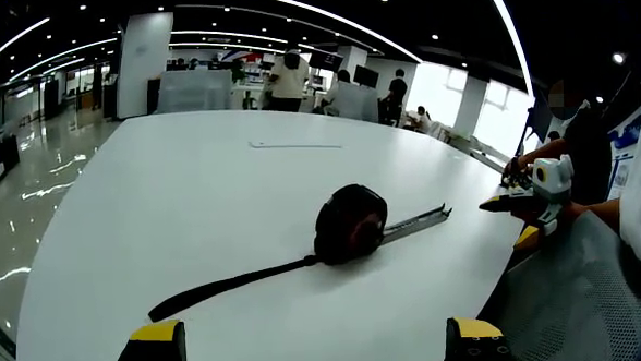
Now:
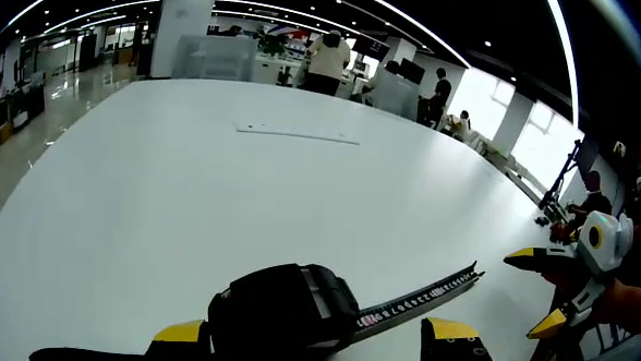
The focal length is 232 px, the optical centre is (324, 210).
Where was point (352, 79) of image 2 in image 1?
[312, 93]
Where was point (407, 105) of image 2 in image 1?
[367, 109]
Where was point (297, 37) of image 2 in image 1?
[250, 60]
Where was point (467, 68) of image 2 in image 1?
[418, 63]
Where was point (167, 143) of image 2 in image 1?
[206, 160]
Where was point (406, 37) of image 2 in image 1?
[356, 44]
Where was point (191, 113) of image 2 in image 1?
[208, 139]
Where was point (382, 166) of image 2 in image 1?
[364, 160]
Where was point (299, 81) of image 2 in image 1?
[262, 103]
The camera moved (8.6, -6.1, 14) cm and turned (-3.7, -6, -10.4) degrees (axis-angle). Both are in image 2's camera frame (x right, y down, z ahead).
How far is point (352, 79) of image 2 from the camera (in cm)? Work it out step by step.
In image 1: (312, 93)
Lens distortion: too large to triangulate
Depth by eye ≈ 329.6 cm
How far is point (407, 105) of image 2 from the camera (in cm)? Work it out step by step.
In image 1: (367, 109)
Lens distortion: too large to triangulate
Depth by eye ≈ 167.7 cm
